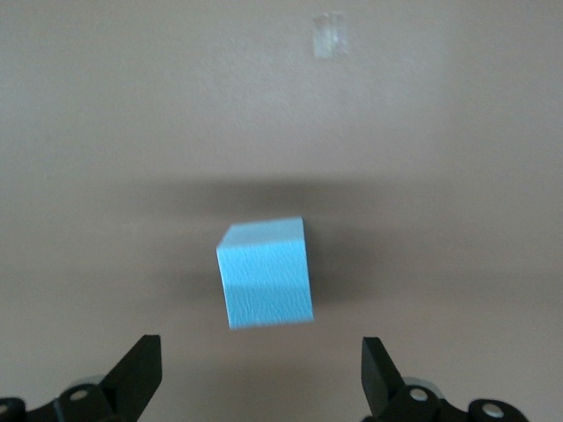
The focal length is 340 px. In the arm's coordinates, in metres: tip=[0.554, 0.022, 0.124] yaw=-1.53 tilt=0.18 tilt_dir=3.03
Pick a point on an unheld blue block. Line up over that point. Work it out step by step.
Unheld blue block: pixel (260, 255)
Going straight down, the gripper lands at: (271, 280)
Gap right in the image ≈ -0.007 m
Gap up in the image ≈ 0.017 m
Image right, in the arm's axes = (cos(yaw), sin(yaw)) = (cos(-1.53), sin(-1.53)) = (0.041, -0.999)
Image up, in the arm's axes = (-sin(yaw), cos(yaw)) = (0.999, 0.041)
Move = gap right × image right + gap up × image up = -0.007 × (0.041, -0.999) + 0.017 × (0.999, 0.041) = (0.017, 0.008) m
Goal = tip + move = (0.554, 0.022) + (0.017, 0.008) = (0.571, 0.030) m
Distance to move = √(0.017² + 0.008²) = 0.019 m
Lined up to begin with (within 0.02 m)? 0.019 < 0.02, so yes
